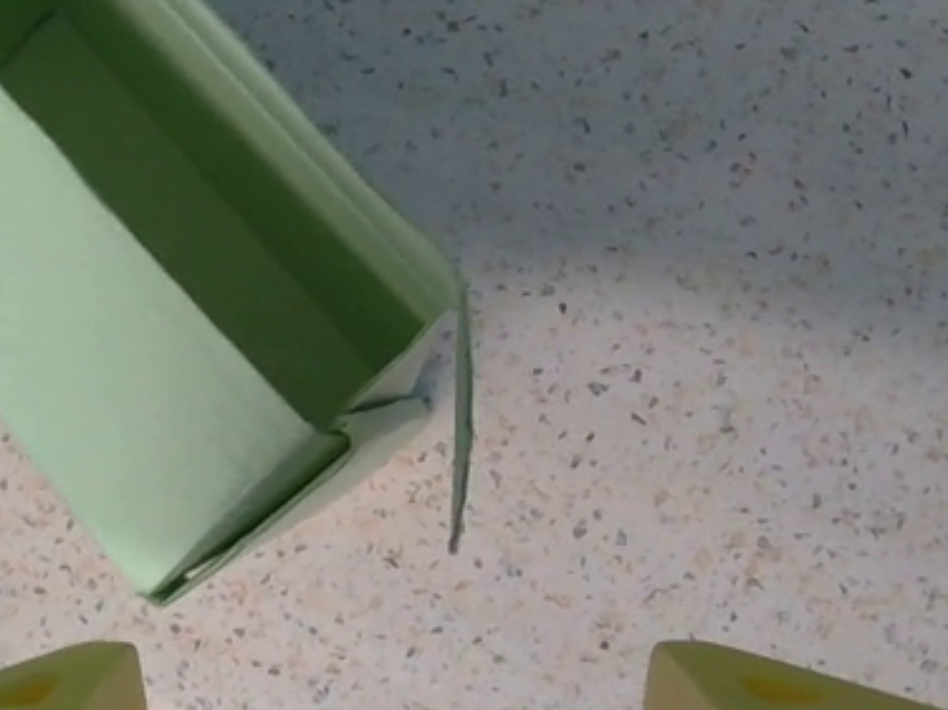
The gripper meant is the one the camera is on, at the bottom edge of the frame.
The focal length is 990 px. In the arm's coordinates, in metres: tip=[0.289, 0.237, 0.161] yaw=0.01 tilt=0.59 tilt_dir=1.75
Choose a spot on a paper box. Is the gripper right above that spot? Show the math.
Paper box: at (190, 312)
Where the gripper would land: (457, 541)
Offset right in the picture ≈ -0.033 m
Offset up in the picture ≈ 0.042 m
Picture right, in the arm's axes = (cos(yaw), sin(yaw)) = (cos(0.01), sin(0.01)) = (1.000, 0.010)
Picture up, in the arm's axes = (-sin(yaw), cos(yaw)) = (-0.010, 1.000)
Move = offset right · picture right + offset up · picture up = -0.033 · (1.000, 0.010) + 0.042 · (-0.010, 1.000) = (-0.033, 0.042) m
Target = tip + move = (0.289, 0.237) + (-0.033, 0.042) = (0.256, 0.279) m
Length of the move = √((-0.033)² + 0.042²) = 0.053 m
Lined up (within 0.02 m)? 0.053 ≥ 0.02, so no
